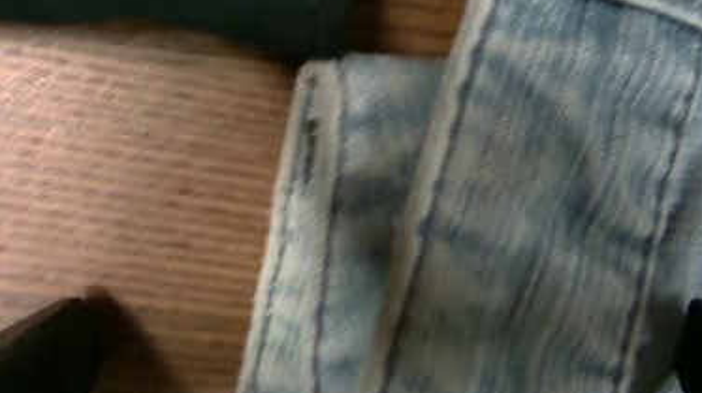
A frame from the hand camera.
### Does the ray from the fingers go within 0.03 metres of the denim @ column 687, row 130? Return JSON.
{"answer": false}

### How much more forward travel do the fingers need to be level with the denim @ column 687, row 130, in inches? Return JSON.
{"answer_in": 0.9}

